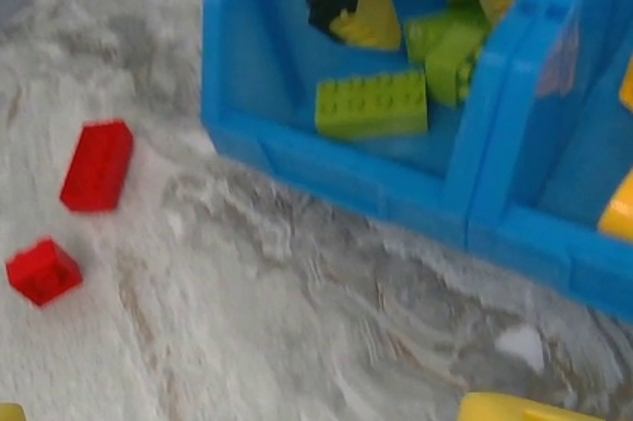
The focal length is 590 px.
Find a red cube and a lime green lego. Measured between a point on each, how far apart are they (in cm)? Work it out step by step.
Red cube: at (44, 272), depth ≈ 33.8 cm
Lime green lego: at (385, 106), depth ≈ 33.2 cm
Offset in the image plane ≈ 21.7 cm
Depth offset = 33.8 - 33.2 = 0.6 cm
Distance = sqrt(offset in the image plane^2 + depth offset^2) = sqrt(21.7^2 + 0.6^2) = 21.7 cm
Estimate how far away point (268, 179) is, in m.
0.36
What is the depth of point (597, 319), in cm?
25.9
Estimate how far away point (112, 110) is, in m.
0.44
